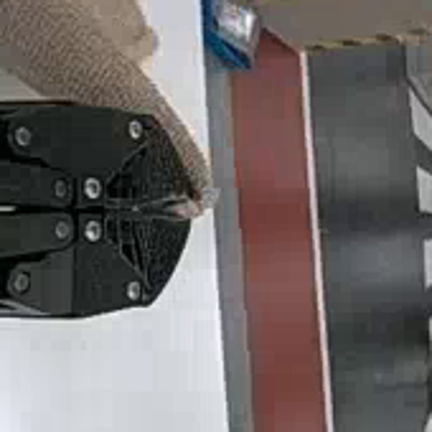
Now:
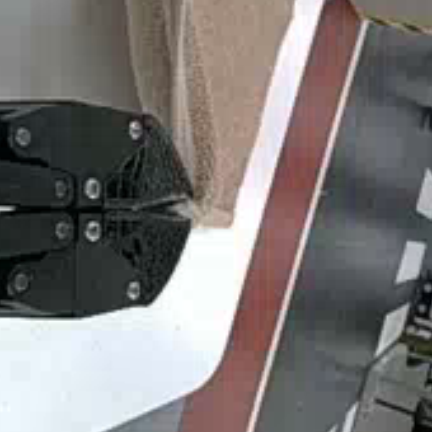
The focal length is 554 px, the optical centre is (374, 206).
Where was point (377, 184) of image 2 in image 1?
[373, 200]
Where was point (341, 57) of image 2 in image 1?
[292, 94]
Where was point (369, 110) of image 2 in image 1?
[339, 133]
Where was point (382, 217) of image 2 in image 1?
[389, 228]
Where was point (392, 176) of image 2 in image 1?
[384, 187]
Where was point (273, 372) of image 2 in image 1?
[336, 420]
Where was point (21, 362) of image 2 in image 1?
out of view
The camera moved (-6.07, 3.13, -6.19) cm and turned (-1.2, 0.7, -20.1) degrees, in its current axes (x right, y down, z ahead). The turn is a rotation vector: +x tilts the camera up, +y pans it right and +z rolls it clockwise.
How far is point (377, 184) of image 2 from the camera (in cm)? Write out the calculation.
In image 1: (373, 200)
Lens distortion: small
With the camera's turn undone = (373, 200) rotated by (1.2, -0.7, 20.1) degrees = (371, 187)
Disparity in x = 371 - 377 = -6 px, too small to triangulate
Depth ~ 462.1 cm
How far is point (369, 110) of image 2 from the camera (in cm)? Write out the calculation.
In image 1: (339, 133)
Lens distortion: small
With the camera's turn undone = (339, 133) rotated by (1.2, -0.7, 20.1) degrees = (362, 113)
Disparity in x = 362 - 369 = -7 px, too small to triangulate
Depth ~ 385.7 cm
